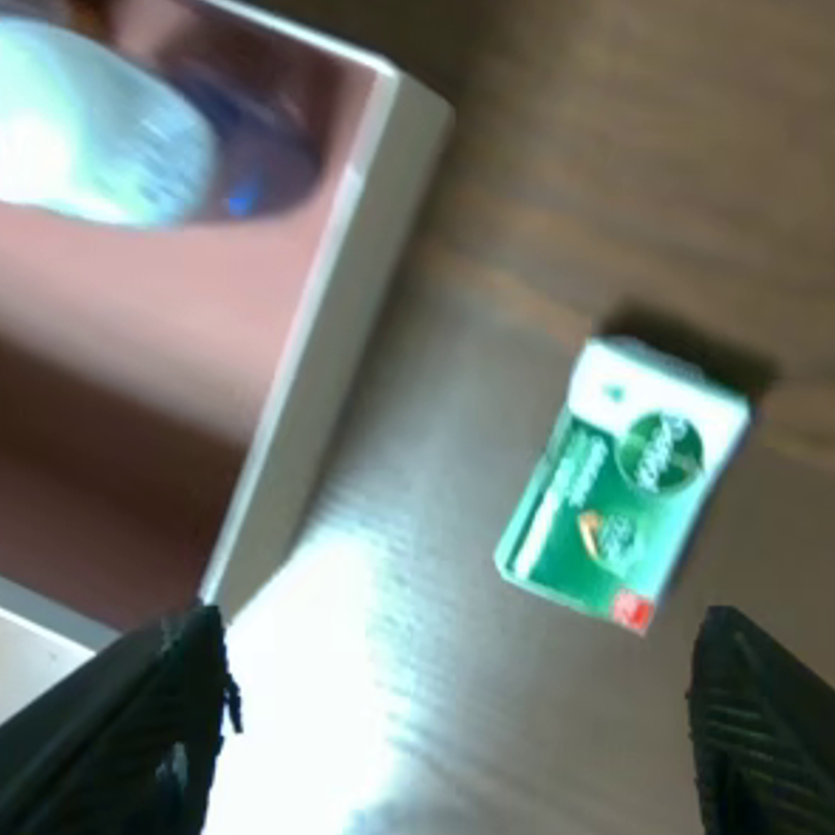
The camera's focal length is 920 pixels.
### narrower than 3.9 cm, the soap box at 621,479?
no

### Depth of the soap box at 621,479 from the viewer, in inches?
Roughly 11.9 in.

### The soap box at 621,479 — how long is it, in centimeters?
My estimate is 9.1 cm.

